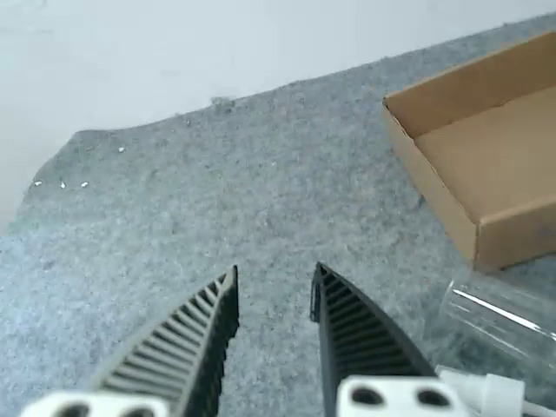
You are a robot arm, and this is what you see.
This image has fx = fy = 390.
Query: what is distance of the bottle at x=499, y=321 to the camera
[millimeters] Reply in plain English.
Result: Measured from the camera, the bottle at x=499, y=321 is 225 mm away.
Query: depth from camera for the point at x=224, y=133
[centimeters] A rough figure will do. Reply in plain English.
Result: Measured from the camera, the point at x=224, y=133 is 51 cm away.
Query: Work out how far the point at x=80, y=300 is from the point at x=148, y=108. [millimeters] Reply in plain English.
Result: The distance of the point at x=80, y=300 from the point at x=148, y=108 is about 358 mm.
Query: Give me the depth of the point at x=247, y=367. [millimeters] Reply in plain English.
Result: From the lens, the point at x=247, y=367 is about 281 mm away.
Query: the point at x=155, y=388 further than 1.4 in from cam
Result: yes
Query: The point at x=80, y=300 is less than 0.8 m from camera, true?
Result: yes
